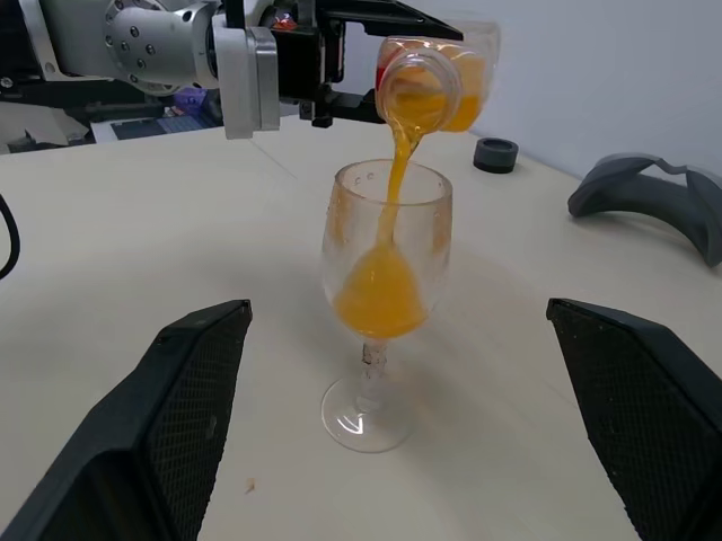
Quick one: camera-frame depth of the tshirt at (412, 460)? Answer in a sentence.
I'd need a view that shows the tshirt, and this one doesn't.
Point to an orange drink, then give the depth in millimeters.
(395, 169), 227 mm
